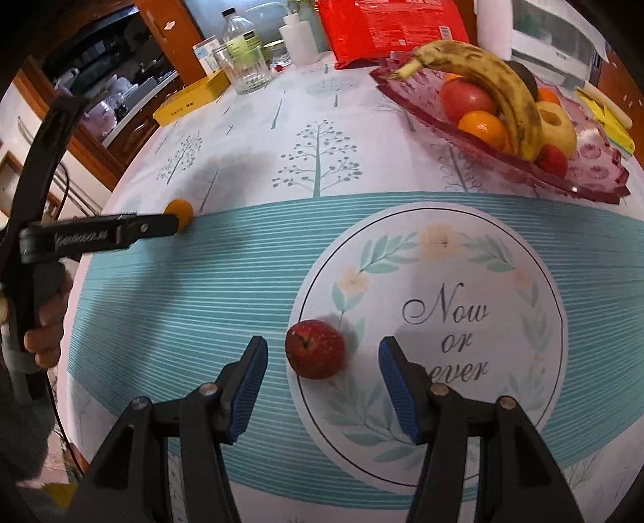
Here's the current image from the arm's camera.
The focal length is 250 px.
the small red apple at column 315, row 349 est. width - 33 mm
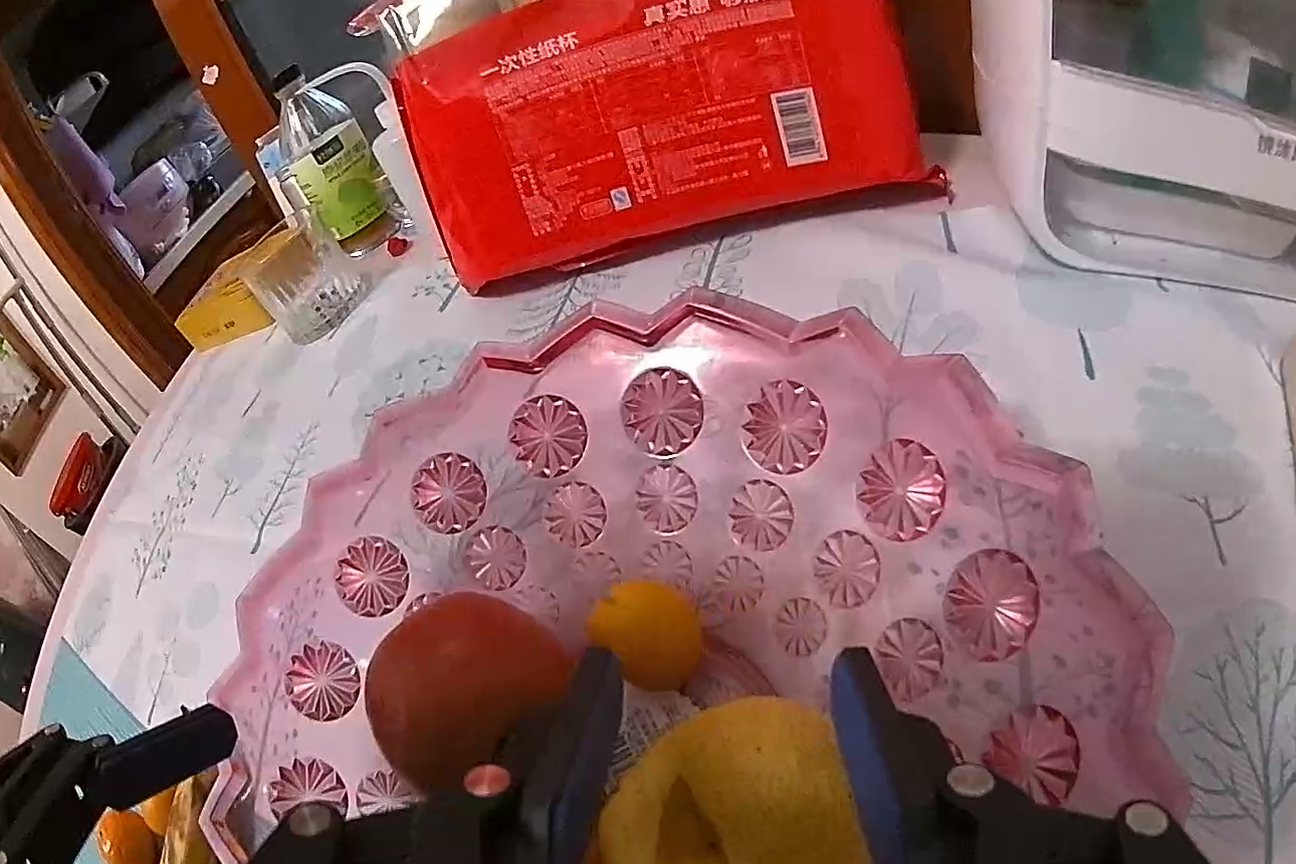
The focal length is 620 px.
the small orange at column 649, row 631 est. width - 36 mm
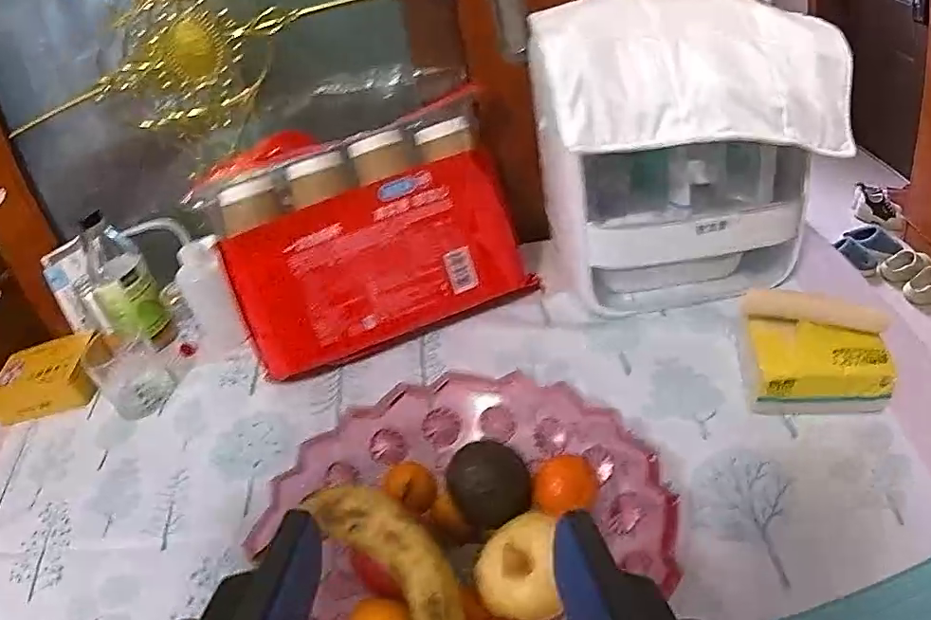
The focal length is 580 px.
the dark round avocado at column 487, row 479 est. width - 54 mm
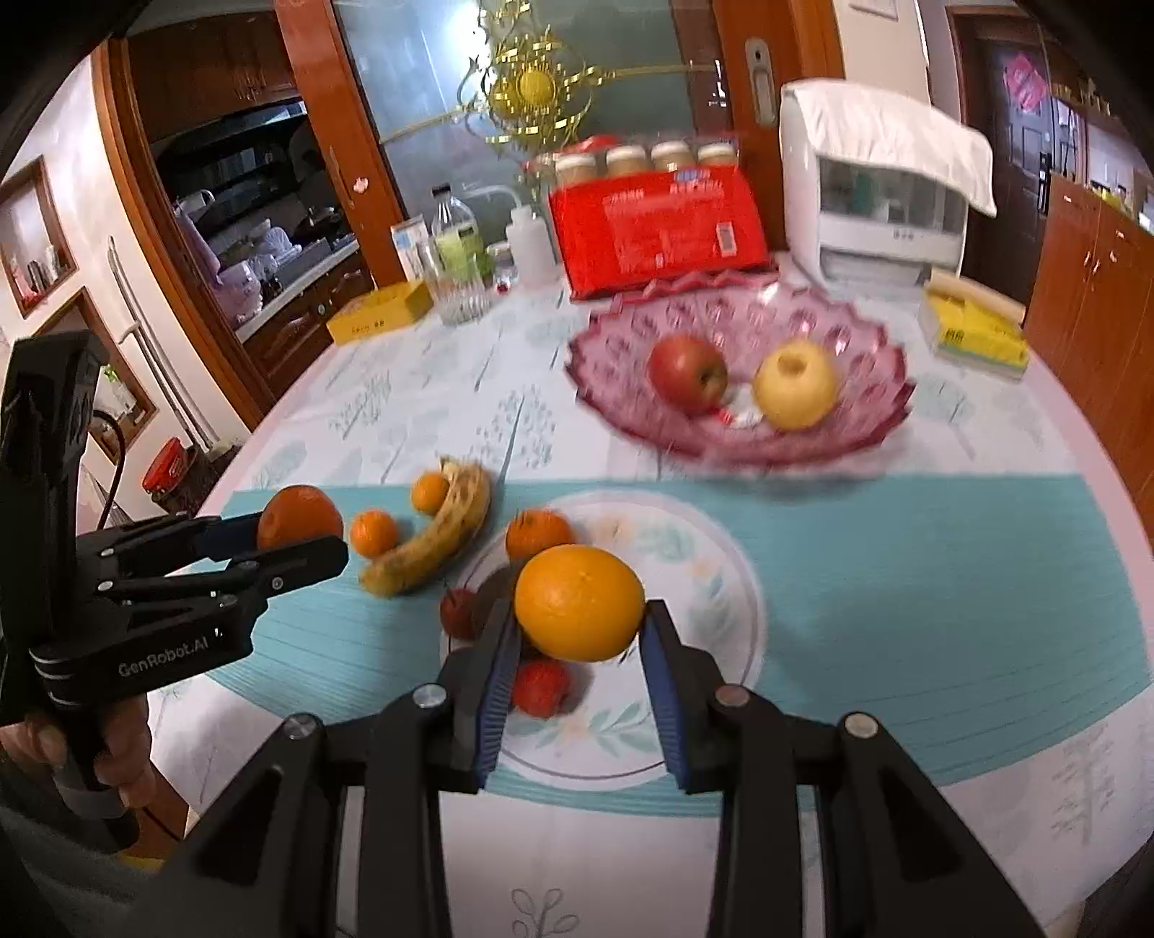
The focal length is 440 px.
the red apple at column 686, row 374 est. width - 70 mm
